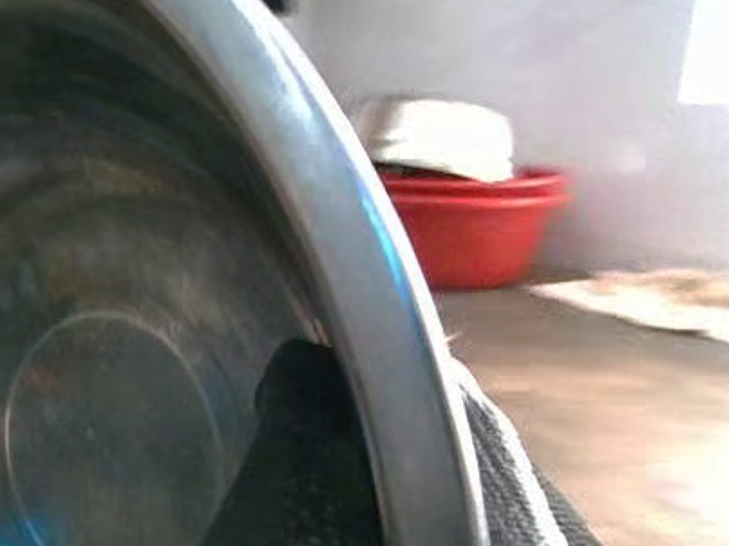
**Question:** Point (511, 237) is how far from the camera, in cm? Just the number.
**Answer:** 74.1

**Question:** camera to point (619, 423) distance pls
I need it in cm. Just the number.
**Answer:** 42.0

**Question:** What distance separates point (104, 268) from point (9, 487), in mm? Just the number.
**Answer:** 47

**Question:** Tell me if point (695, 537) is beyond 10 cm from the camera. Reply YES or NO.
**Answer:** YES.

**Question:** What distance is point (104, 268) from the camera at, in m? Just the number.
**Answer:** 0.123

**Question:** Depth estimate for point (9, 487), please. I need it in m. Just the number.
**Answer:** 0.130

